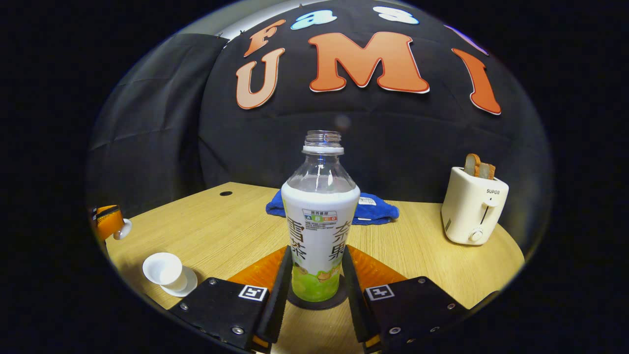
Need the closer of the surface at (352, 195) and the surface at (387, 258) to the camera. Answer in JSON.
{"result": "surface at (352, 195)"}
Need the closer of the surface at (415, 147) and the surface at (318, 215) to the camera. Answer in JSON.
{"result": "surface at (318, 215)"}
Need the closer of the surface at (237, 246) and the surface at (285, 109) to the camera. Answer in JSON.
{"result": "surface at (237, 246)"}
